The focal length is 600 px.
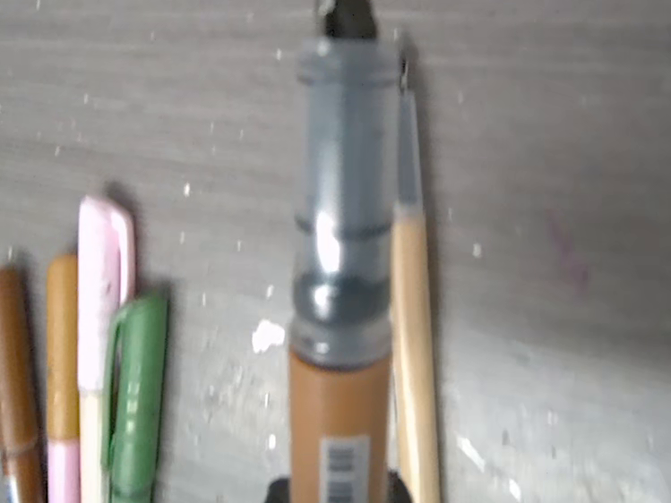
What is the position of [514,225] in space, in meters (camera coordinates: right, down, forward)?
(0.045, -0.007, 0.154)

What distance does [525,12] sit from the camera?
14.4 centimetres

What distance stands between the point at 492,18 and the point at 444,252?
5.8 centimetres

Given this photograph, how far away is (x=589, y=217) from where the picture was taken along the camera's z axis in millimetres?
147

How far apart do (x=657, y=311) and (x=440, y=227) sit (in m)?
0.054

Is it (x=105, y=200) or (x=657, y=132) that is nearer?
(x=657, y=132)

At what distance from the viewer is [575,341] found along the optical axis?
0.502 ft

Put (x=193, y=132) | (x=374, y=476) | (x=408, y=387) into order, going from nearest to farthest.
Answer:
1. (x=374, y=476)
2. (x=408, y=387)
3. (x=193, y=132)

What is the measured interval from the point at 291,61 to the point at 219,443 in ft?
0.370

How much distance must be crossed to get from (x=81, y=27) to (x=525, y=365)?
170mm

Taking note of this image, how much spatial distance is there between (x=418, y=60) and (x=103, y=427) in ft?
0.470

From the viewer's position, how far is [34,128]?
0.689ft

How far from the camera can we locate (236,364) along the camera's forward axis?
7.53 inches

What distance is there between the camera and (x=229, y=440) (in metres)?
0.196

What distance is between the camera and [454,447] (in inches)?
6.64

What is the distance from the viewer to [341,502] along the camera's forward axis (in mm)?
71

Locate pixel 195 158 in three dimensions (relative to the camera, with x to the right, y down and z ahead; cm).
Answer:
(-4.4, -2.8, 18.7)

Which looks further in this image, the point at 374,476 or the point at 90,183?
the point at 90,183

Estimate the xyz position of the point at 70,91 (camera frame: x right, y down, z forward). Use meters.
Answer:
(-0.091, -0.052, 0.202)

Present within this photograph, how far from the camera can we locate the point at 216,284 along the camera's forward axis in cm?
19.0

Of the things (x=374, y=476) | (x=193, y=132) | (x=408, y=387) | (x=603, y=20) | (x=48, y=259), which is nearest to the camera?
(x=374, y=476)

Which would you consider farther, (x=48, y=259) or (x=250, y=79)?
(x=48, y=259)
